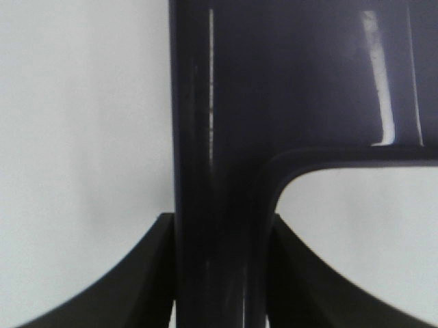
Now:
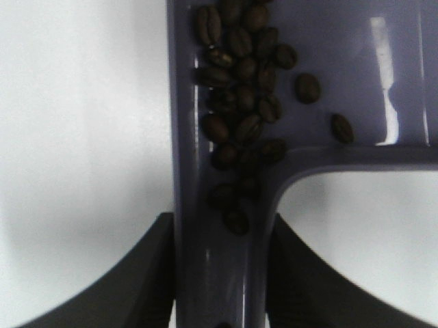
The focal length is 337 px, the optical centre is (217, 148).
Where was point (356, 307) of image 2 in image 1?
on the gripper
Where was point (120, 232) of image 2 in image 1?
[152, 213]
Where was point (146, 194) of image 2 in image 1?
[169, 187]
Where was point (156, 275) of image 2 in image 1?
on the gripper
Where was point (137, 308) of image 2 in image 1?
on the gripper
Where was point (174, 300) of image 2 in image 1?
on the gripper
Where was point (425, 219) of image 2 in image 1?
[351, 201]
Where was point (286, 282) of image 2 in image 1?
on the gripper
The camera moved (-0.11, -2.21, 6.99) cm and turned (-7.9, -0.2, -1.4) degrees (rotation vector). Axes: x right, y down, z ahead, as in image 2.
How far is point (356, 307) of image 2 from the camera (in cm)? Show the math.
Same point in image 1: it moves with the camera, so can't triangulate
Depth by eye ~ 6.6 cm
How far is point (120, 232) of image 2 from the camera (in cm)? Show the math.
Same point in image 1: (152, 213)
Lens distortion: small
With the camera's turn undone = (152, 213) rotated by (7.9, 0.2, 1.4) degrees = (153, 164)
Parallax in y = 164 - 232 = -68 px
Pixels from centre = 164 - 148 = 16 px
Depth = (focal length * move down - pixels from centre * move ahead) / parallax = (337 * (-2.21) - 16 * 6.99) / (-68) = (-744.77 - 111.84) / (-68) = -856.61 / (-68) = 12.6 cm
